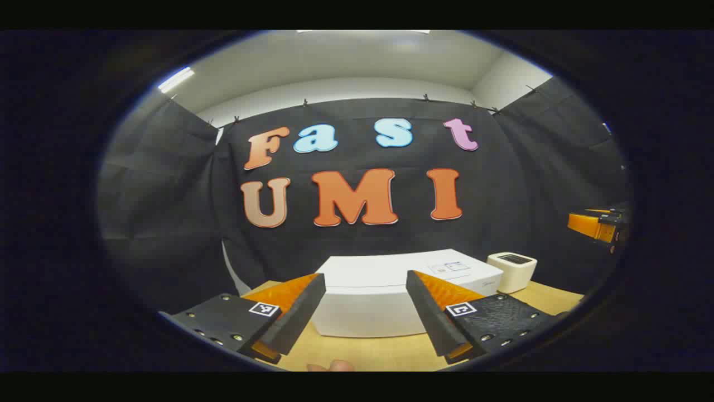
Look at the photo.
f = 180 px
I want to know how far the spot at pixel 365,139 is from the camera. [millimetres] 845
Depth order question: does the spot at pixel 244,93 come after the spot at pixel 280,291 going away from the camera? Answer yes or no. yes
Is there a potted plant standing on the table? No, there is no potted plant on the table.
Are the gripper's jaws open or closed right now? The gripper is open, with a clear gap between its jaws.
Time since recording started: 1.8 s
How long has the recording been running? The recording has been running for 1.8 s.
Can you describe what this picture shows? A fisheye view shows a two-jawed gripper in front of a white box on a wooden table, with colourful letters on a black cloth backdrop behind it.
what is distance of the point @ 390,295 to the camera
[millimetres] 305
